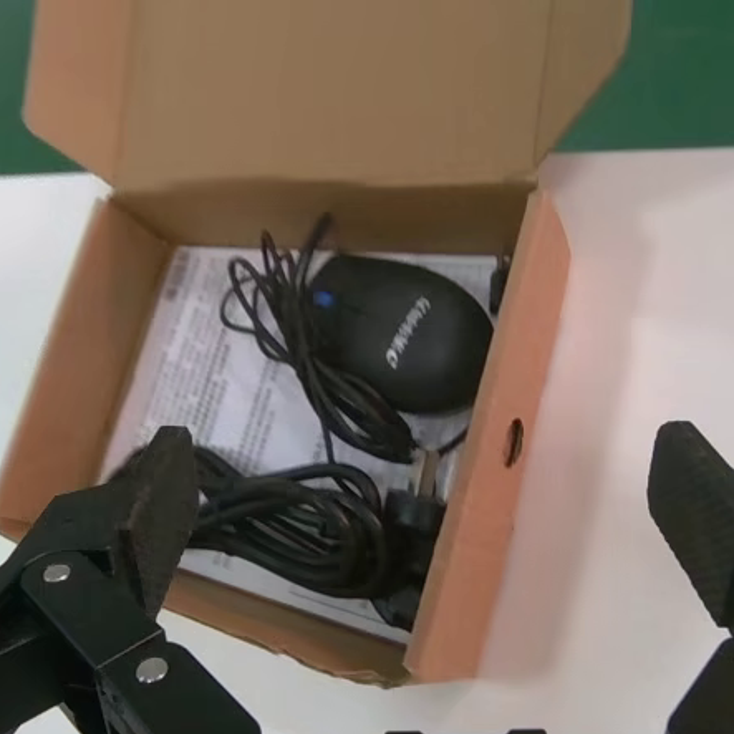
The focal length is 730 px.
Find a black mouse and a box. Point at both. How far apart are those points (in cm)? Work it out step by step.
Black mouse: pixel (401, 322), depth ≈ 28.1 cm
Box: pixel (254, 115), depth ≈ 32.4 cm
Gap in the image plane ≈ 11.8 cm
Depth gap = 32.4 - 28.1 = 4.3 cm
Straight-line distance = √(gap in the image plane² + depth gap²) = √(11.8² + 4.3²) = 12.6 cm
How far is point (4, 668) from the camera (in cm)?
9.4
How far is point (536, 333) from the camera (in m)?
0.269
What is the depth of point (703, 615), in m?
0.245
